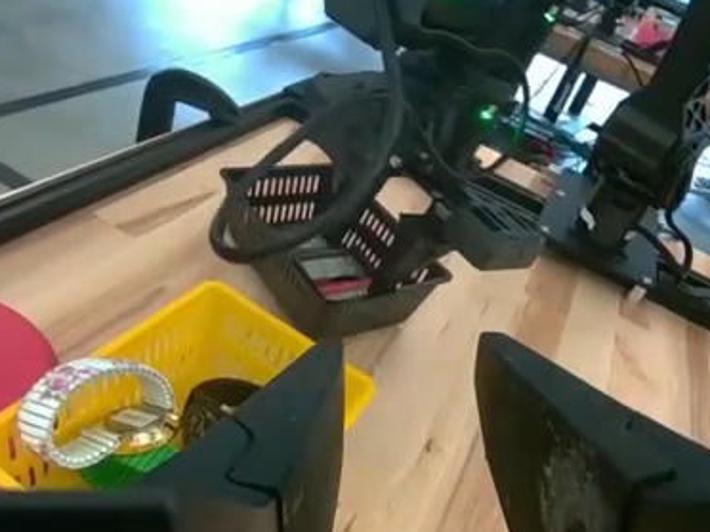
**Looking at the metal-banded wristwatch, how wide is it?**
4 cm.

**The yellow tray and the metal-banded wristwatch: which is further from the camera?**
The yellow tray.

